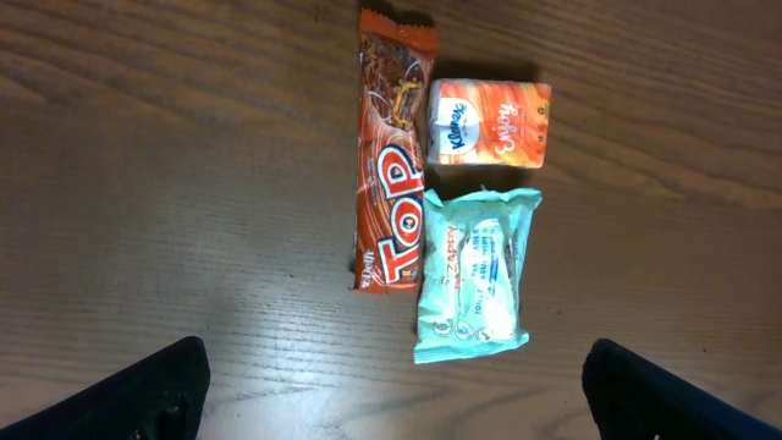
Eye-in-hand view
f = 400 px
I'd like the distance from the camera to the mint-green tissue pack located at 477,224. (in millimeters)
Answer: 255
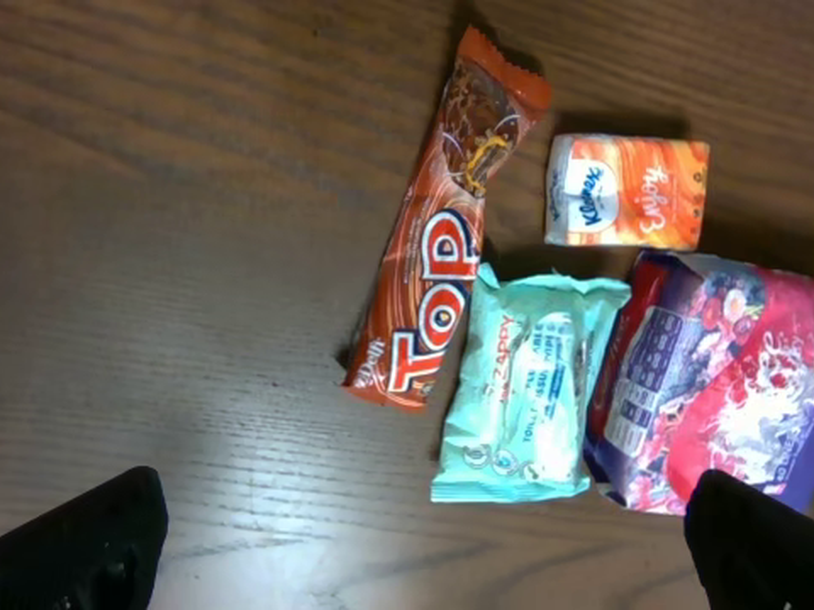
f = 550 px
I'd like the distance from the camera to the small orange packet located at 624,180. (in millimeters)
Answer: 250
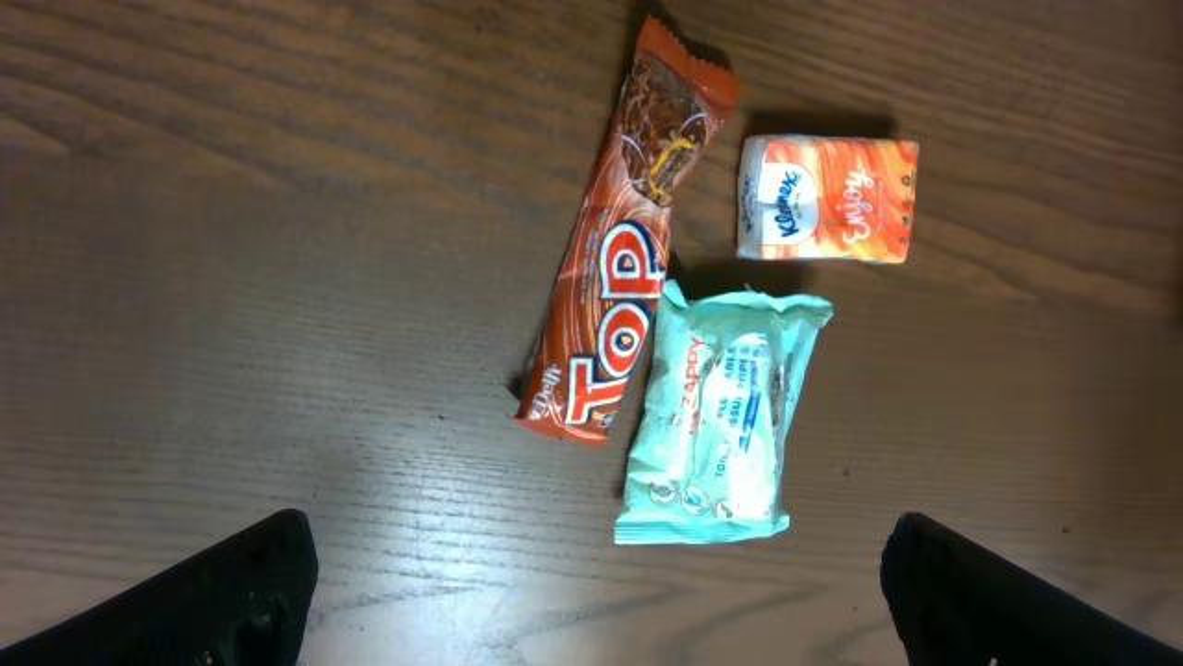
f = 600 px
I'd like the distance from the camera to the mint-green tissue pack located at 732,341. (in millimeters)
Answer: 255
